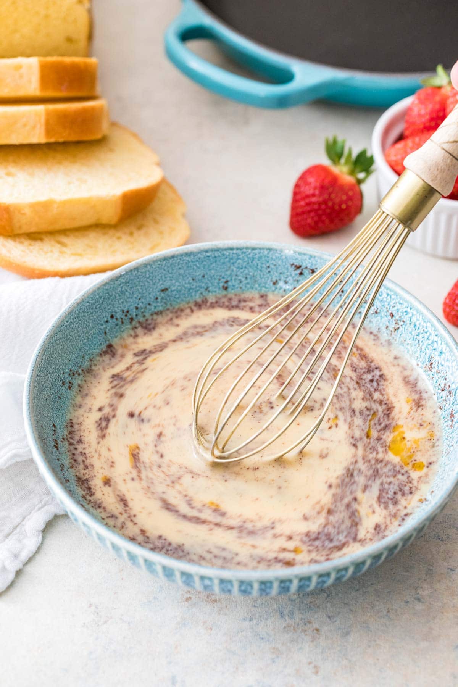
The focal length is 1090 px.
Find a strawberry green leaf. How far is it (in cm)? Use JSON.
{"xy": [348, 160], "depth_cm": 54.4}
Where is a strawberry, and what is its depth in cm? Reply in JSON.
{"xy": [329, 191], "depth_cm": 53.3}
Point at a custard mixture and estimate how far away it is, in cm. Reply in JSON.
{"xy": [254, 489], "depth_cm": 40.7}
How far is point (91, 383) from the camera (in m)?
0.445
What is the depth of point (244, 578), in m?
0.358
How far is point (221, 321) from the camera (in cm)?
47.5
